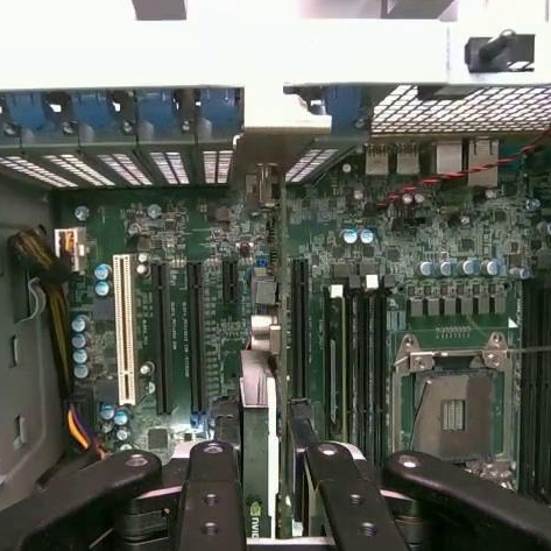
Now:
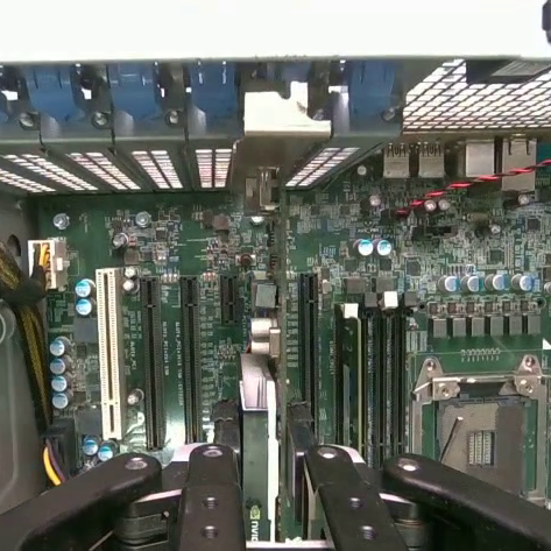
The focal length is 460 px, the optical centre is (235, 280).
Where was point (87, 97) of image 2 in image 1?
[117, 109]
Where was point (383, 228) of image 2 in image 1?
[366, 220]
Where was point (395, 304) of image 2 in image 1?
[376, 286]
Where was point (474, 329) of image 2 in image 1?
[447, 308]
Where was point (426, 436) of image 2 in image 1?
[405, 404]
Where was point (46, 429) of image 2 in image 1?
[68, 396]
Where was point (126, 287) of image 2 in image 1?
[139, 271]
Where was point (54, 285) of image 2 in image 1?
[77, 269]
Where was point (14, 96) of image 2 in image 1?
[58, 108]
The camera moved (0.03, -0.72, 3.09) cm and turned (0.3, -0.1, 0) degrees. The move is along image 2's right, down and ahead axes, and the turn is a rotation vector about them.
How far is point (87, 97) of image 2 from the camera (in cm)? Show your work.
Match in image 1: (117, 109)
Lens distortion: small
Without the rotation = (117, 109) rotated by (-0.3, 0.1, 0) degrees = (118, 112)
Disparity in x = 118 - 87 = 31 px
Pixels from centre = 118 - 235 = -117 px
Depth = (focal length * move right - pixels from centre * move ahead) / disparity = (460 * 0.03 - (-117) * 3.09) / 31 = (13.8 - (-361.53)) / 31 = 375.33 / 31 = 12.1 cm
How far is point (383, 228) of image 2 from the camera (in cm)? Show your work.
Match in image 1: (366, 220)
Lens distortion: small
Without the rotation = (366, 220) rotated by (-0.3, 0.1, 0) degrees = (367, 222)
Disparity in x = 367 - 383 = -16 px
Pixels from centre = 367 - 235 = 132 px
Depth = (focal length * move right - pixels from centre * move ahead) / disparity = (460 * 0.03 - 132 * 3.09) / (-16) = (13.8 - 407.88) / (-16) = -394.08 / (-16) = 24.6 cm
